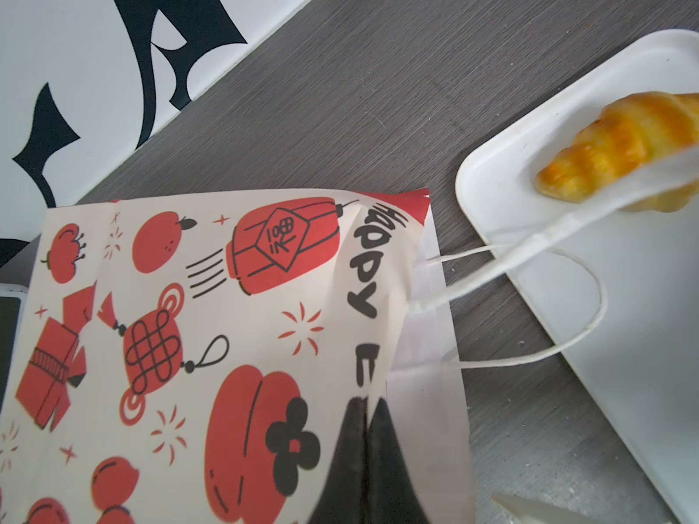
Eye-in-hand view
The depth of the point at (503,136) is 23.4 centimetres.
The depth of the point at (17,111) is 30.7 centimetres.
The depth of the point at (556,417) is 20.2 centimetres.
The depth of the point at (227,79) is 34.8 centimetres.
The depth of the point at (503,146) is 23.9 centimetres.
